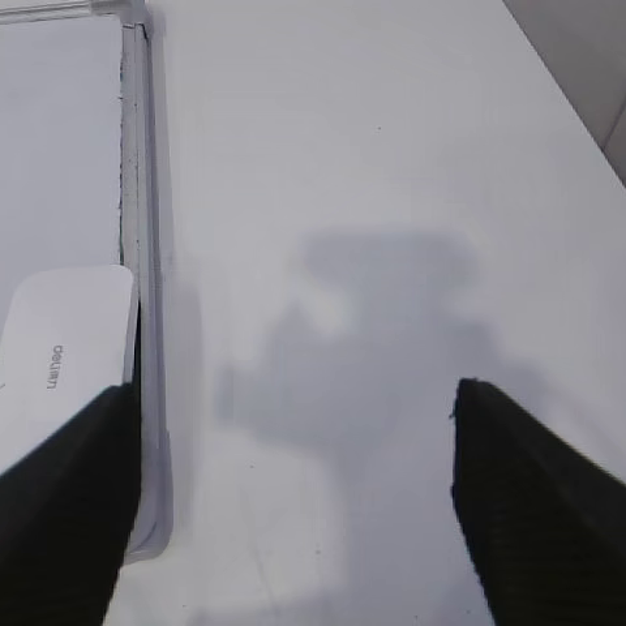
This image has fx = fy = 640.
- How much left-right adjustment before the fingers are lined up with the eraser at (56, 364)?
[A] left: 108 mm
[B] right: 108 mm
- [A] left: 108 mm
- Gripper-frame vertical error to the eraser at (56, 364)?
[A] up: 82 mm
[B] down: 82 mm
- [B] down: 82 mm
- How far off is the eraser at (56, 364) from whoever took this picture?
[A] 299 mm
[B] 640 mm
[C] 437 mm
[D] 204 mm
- [A] 299 mm
